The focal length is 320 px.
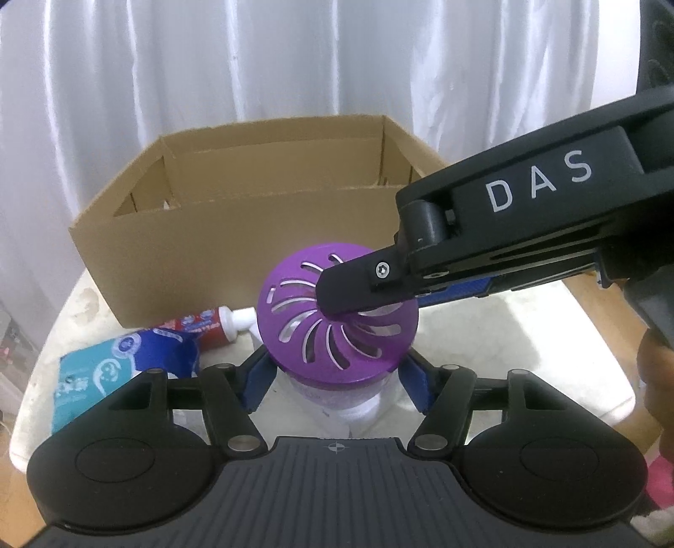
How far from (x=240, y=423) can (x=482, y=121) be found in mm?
633

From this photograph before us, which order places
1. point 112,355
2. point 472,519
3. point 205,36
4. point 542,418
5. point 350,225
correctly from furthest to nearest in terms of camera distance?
point 205,36
point 350,225
point 112,355
point 542,418
point 472,519

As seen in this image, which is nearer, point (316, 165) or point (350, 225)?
point (350, 225)

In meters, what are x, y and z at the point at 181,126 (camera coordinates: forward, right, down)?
(0.437, -0.258, -0.263)

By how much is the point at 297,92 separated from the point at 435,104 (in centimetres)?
23.8

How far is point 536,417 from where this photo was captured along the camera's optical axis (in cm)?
6.4

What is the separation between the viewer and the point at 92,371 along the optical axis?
0.484 ft

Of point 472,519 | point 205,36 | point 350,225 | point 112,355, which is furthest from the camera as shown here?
point 205,36

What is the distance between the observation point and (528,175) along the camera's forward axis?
0.195 ft

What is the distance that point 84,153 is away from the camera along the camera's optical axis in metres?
0.414

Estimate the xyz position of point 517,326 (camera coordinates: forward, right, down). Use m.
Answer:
(0.272, 0.173, 0.039)

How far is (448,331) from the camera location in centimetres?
26.8

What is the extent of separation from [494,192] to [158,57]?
563 millimetres

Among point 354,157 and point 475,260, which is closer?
point 475,260

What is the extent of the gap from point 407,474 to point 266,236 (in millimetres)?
183

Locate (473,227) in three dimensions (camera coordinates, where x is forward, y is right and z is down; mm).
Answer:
(69, 32, -14)

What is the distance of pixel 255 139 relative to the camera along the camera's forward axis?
371mm

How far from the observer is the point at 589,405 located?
0.659ft

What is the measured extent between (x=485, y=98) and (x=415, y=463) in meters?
0.629

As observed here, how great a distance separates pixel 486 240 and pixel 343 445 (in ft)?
0.183

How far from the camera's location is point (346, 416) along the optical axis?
6.47 inches

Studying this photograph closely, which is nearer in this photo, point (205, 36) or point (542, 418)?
point (542, 418)

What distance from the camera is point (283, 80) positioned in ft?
1.384
